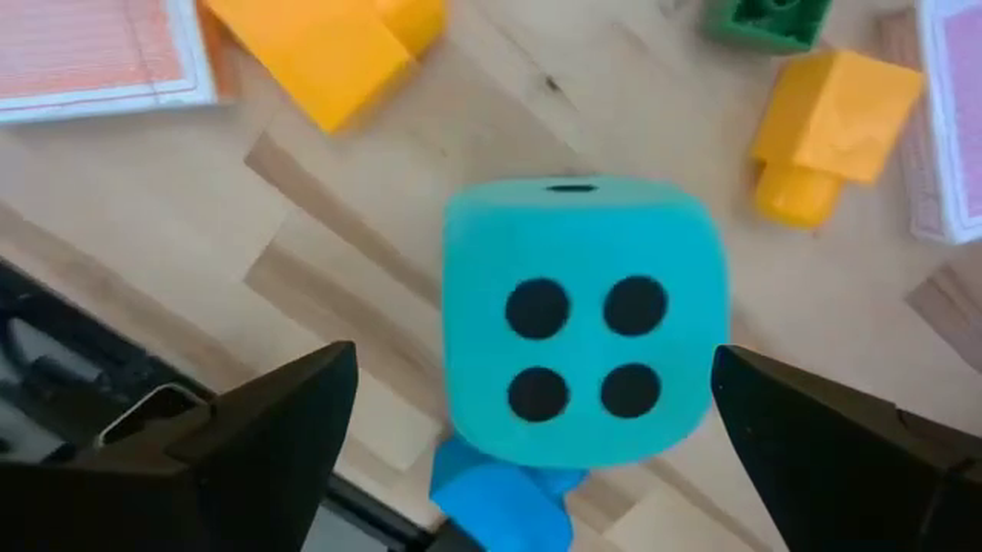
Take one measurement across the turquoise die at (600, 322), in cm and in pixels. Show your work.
True span: about 7.5 cm
Endpoints: (444, 322), (728, 322)
Span in the image = 728 - 444 = 284 px
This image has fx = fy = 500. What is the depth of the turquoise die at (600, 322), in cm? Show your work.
Depth = focal length * true span / span in the image = 500 * 7.5 / 284 = 13.2 cm
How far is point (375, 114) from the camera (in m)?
0.189
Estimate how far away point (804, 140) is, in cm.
16.6
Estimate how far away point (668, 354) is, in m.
0.133
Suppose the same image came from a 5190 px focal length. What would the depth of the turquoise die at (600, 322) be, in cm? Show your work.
Depth = focal length * true span / span in the image = 5190 * 7.5 / 284 = 137.1 cm
